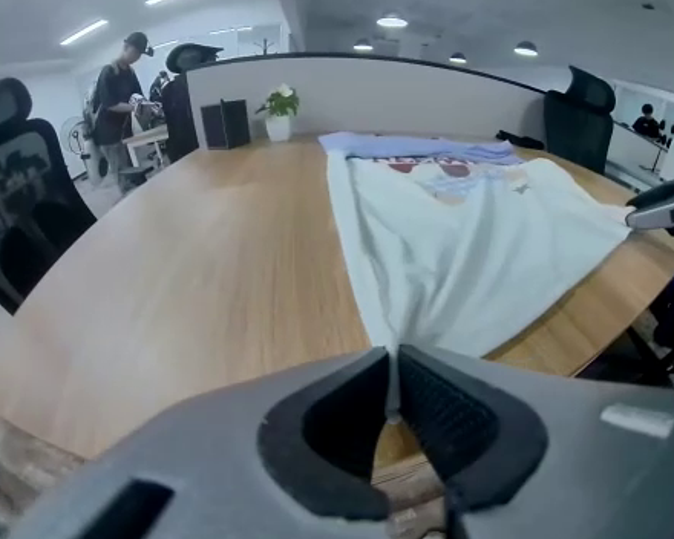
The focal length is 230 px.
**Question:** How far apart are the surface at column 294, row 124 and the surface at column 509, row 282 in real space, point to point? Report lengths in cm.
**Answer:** Somewhere around 75.0 centimetres.

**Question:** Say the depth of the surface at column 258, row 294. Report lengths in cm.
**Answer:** Its depth is about 16.5 centimetres.

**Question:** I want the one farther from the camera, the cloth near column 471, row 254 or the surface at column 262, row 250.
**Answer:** The farther one is the surface at column 262, row 250.

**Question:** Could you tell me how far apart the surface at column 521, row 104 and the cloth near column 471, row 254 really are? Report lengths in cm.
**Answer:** Estimated: 101.9 centimetres.

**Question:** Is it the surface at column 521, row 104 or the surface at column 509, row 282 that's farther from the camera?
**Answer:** Looks like the surface at column 521, row 104.

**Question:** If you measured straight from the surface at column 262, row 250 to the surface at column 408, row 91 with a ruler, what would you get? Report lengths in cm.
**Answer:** 75.2 centimetres

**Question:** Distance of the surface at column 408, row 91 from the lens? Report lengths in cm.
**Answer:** I'd estimate 60.1 centimetres.

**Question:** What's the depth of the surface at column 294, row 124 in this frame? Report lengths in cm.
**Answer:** I'd say 66.0 centimetres.

